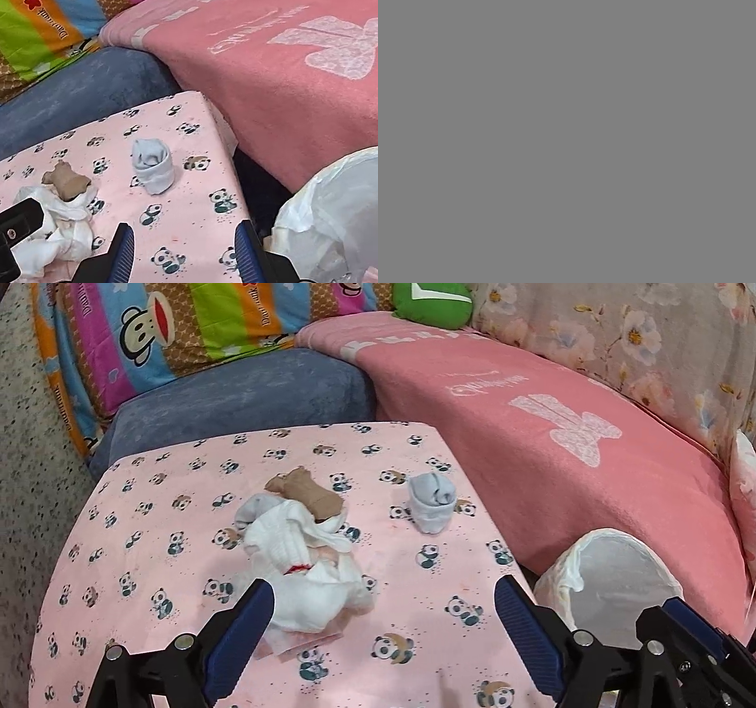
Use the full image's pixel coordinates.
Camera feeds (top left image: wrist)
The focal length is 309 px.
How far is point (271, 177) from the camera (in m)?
0.62
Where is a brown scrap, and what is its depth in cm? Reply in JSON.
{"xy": [65, 183], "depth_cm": 39.0}
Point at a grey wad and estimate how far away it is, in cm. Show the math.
Location: (153, 165)
Endpoints: (146, 138), (159, 194)
Size in pixels = √((159 - 146)² + (194 - 138)²) = 57 px
Physical size ≈ 6.7 cm
Distance = focal length · physical size / size in pixels = 309 · 6.7 / 57 = 36.3 cm
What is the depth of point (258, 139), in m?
0.56
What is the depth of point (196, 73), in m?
0.64
